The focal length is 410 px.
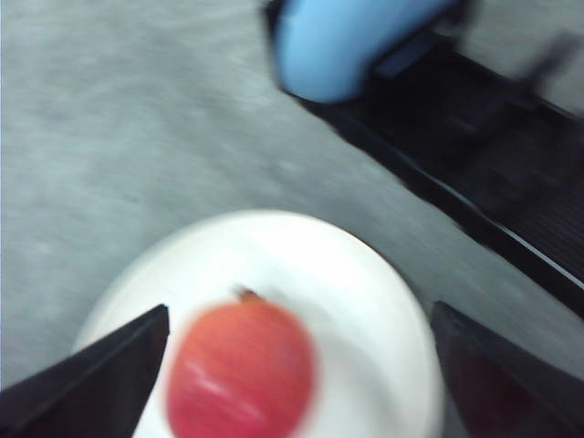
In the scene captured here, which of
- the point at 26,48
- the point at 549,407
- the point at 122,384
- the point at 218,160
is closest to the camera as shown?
the point at 549,407

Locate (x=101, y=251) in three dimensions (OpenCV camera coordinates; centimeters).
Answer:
(-14.5, 2.4, 30.4)

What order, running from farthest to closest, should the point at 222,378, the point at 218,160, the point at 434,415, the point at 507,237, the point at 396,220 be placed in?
the point at 218,160 → the point at 396,220 → the point at 507,237 → the point at 434,415 → the point at 222,378

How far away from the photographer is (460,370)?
10.6 cm

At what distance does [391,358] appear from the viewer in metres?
0.23

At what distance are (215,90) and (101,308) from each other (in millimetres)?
206

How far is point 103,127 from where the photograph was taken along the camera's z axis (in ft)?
1.20

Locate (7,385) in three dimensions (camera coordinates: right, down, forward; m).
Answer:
(-0.187, 0.107, 0.263)

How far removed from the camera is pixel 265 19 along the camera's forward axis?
23.4 centimetres

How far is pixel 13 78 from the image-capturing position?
1.367 feet

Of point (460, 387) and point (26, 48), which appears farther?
point (26, 48)

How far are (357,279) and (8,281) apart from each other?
252 mm

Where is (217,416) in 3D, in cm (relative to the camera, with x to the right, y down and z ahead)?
(-3.7, 8.9, 18.7)

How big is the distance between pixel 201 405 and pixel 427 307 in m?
0.14

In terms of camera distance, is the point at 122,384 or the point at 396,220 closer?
the point at 122,384

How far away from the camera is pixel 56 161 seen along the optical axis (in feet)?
1.16

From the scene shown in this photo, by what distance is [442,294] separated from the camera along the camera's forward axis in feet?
0.84

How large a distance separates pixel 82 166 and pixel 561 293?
0.36 meters

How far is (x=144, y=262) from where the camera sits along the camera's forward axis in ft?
0.97

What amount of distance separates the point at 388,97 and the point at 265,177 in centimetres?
11.1

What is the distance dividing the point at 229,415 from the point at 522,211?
0.21 m

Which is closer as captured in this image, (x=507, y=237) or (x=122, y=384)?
(x=122, y=384)

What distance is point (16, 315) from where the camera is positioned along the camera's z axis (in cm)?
28.7
